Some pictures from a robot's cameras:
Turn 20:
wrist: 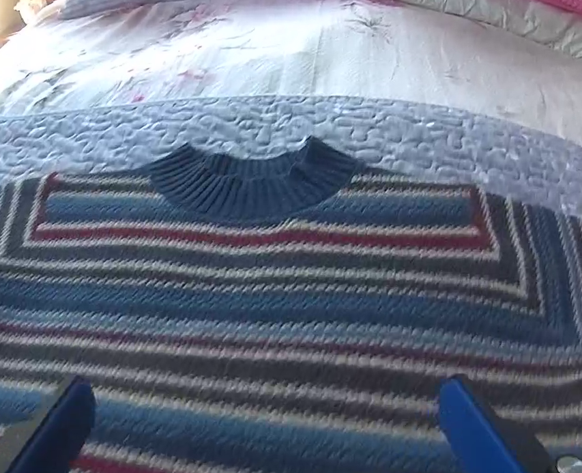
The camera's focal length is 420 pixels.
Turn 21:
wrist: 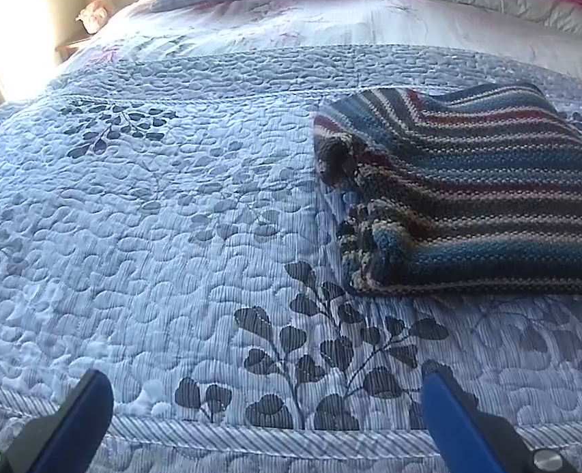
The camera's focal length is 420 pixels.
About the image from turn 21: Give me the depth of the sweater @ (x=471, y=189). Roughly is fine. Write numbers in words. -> Thirty-one centimetres.
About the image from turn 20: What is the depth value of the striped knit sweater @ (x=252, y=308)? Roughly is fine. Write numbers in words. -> Twenty-nine centimetres.
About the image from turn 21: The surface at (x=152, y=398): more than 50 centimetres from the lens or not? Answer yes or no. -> No.
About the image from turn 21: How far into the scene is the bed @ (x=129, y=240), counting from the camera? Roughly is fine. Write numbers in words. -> Thirty-seven centimetres.
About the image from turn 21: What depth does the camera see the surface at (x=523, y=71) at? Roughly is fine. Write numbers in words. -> Sixty centimetres.
